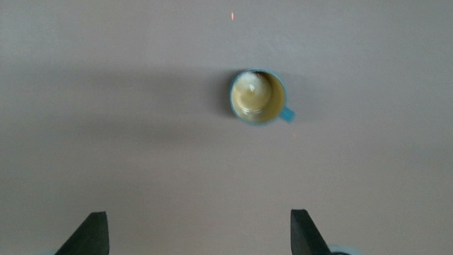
how wide the cup is?
A: 9.5 cm
B: 6.3 cm
A
What distance is there between the cup near (258, 90) and the handle near (286, 114)?
A: 37.0 cm
B: 20.6 cm
C: 11.5 cm
D: 6.4 cm
D
For this image, determine the depth of the handle.
A: 24.0 cm
B: 80.4 cm
C: 53.7 cm
D: 35.9 cm
C
If I'm looking through this camera, how far away is the cup?
A: 53.9 cm
B: 31.9 cm
C: 91.0 cm
A
